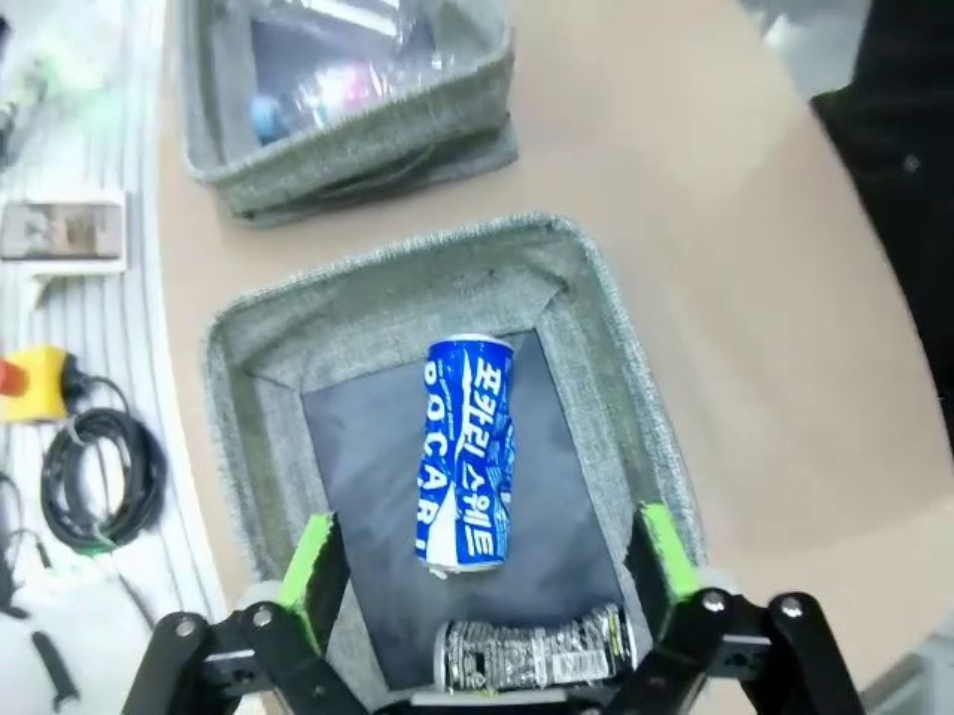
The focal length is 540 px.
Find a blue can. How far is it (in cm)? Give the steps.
Pixel: (465, 477)
Edges: (460, 571), (473, 336)
Apparent size = sqrt((473 - 460)^2 + (571 - 336)^2) = 235 px
True size: about 12.8 cm
Depth = focal length * true size / apparent size = 540 * 12.8 / 235 = 29.4 cm
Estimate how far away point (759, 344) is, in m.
0.357
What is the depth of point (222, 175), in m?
0.281
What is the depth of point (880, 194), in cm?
37.7
